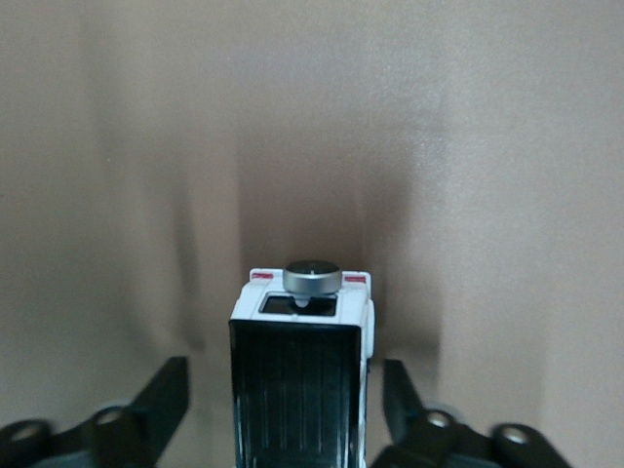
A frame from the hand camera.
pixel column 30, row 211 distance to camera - 7 inches.
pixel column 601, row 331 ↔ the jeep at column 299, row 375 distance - 5 inches.
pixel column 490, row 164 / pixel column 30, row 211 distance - 8 inches.
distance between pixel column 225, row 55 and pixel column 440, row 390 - 7 inches.
